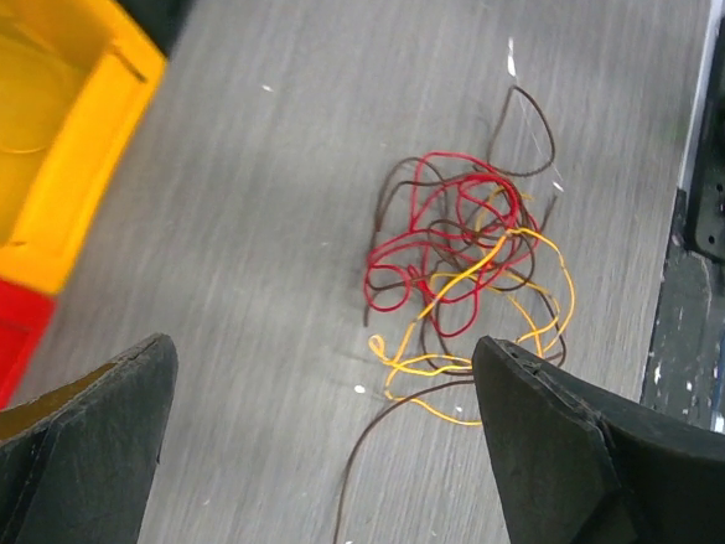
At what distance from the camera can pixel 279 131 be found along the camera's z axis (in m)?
0.30

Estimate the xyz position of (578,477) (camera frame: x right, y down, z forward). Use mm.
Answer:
(36, 34, 90)

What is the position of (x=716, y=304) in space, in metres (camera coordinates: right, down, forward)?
(0.253, 0.023, 0.388)

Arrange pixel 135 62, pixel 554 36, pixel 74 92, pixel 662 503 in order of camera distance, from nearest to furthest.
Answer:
pixel 662 503, pixel 135 62, pixel 74 92, pixel 554 36

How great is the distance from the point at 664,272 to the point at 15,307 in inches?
15.26

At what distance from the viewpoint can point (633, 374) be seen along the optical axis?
0.36m

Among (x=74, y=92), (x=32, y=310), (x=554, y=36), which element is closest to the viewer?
(x=32, y=310)

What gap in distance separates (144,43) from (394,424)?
0.23 m

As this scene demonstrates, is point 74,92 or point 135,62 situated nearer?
point 135,62

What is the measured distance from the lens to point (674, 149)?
39.5cm

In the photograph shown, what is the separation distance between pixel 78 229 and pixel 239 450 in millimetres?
132

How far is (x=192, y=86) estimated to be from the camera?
11.17 inches

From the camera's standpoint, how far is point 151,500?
25.2 centimetres

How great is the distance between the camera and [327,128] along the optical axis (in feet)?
1.01

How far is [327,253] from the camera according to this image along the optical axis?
0.976ft

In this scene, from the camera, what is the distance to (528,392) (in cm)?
11.1

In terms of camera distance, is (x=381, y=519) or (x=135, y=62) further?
(x=381, y=519)

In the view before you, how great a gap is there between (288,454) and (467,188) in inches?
7.38

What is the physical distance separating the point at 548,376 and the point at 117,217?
227mm

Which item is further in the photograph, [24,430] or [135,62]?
[135,62]

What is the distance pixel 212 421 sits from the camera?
0.874 feet

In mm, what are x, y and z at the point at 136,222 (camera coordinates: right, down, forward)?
(-114, -25, 266)

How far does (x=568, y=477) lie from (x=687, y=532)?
0.03 metres
